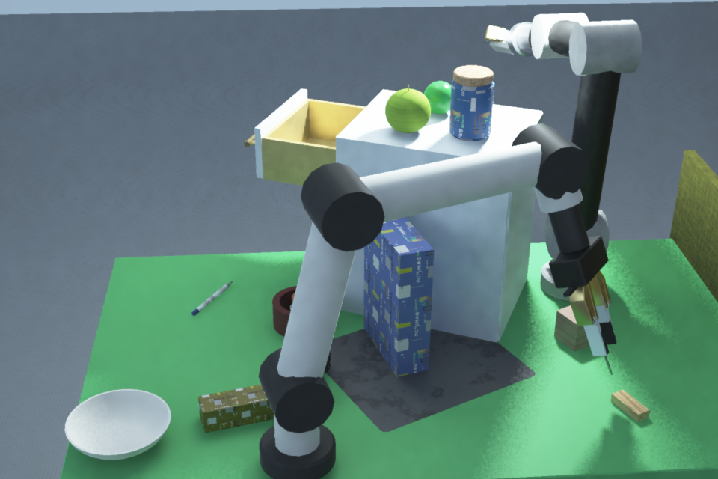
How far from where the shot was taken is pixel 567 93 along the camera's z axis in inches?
187.43

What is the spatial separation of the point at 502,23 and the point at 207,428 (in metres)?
4.49

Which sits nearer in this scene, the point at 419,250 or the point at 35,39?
the point at 419,250

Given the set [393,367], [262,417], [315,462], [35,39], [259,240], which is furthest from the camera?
[35,39]

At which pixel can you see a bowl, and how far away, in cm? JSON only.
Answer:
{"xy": [117, 423], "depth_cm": 158.9}

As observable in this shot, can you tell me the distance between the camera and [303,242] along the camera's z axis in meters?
3.51

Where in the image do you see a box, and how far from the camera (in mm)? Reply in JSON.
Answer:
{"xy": [399, 296], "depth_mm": 1629}

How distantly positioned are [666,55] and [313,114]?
12.230ft

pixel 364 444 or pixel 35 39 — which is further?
pixel 35 39

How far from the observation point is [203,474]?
1497mm

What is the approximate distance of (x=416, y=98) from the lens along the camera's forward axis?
1.70 metres

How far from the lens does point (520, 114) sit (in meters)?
1.81

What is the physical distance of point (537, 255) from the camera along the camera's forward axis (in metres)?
2.06

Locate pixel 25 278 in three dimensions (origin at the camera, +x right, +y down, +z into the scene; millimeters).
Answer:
(-1057, 122, 3298)

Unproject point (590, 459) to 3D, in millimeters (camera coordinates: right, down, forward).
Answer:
(340, 322, 1530)

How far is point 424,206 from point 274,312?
19.86 inches

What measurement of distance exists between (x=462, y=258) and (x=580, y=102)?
1.075ft

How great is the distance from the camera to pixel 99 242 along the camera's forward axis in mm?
3502

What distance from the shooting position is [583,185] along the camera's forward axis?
1809 mm
